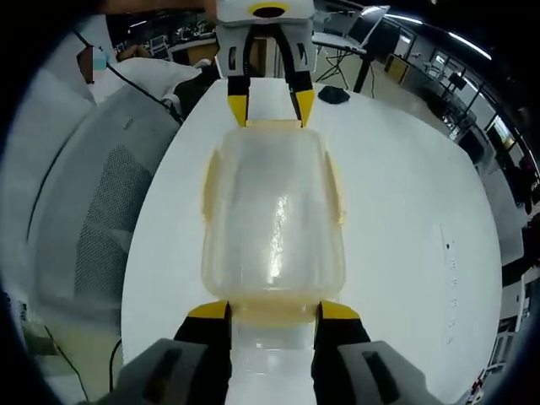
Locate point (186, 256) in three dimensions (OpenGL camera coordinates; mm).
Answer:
(-114, -55, -215)

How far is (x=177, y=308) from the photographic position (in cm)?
18.6

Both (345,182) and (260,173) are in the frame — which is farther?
(345,182)

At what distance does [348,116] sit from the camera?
0.357 metres

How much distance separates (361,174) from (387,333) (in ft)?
0.880

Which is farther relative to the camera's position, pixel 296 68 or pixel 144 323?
pixel 144 323

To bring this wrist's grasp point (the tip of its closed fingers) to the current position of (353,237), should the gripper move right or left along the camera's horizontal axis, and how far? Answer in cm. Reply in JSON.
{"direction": "right", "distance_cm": 10.5}

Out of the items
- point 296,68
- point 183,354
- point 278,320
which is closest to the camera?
point 183,354

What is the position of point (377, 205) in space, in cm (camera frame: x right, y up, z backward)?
(17.6, 1.7, -25.7)

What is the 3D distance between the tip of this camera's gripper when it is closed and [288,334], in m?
0.105

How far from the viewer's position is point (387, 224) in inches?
9.61

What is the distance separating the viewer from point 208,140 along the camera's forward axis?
0.990ft

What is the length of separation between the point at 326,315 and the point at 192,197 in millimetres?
239

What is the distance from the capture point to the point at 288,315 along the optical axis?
107mm

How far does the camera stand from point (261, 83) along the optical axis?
41.2cm

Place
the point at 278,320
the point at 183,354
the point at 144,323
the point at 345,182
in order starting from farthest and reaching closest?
the point at 345,182 → the point at 144,323 → the point at 278,320 → the point at 183,354

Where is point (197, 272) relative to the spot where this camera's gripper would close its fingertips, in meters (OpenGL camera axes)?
(-0.107, -0.018, -0.080)

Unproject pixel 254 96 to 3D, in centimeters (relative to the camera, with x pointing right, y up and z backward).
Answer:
(-4.3, 29.9, -37.3)

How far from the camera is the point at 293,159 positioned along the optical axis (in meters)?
0.199

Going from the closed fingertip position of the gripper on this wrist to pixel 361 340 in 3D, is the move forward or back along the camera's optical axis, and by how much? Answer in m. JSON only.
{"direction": "back", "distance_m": 0.069}

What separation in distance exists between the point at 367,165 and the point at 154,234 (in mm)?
382

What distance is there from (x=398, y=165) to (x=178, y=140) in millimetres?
466

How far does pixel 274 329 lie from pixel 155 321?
16.3 cm

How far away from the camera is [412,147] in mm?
338

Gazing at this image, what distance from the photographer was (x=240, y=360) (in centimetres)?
16.3

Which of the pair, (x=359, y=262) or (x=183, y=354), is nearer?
(x=183, y=354)

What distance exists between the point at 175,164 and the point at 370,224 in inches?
13.45
